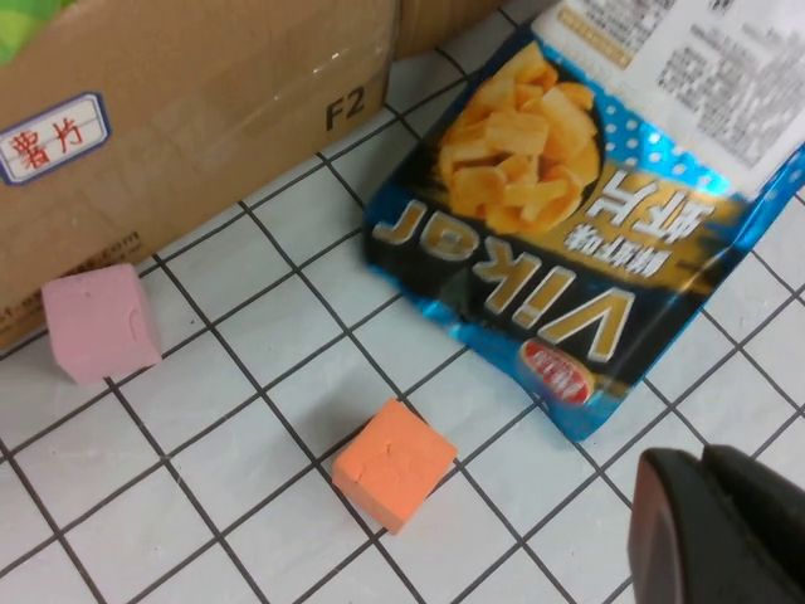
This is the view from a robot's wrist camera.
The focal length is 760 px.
I'm wondering whether the orange cube located at 390,468 is less wide than 1.5 centimetres.
=> no
Given the blue snack bag located at 619,156 and the orange cube located at 390,468, return the one farther from the camera.
=> the blue snack bag
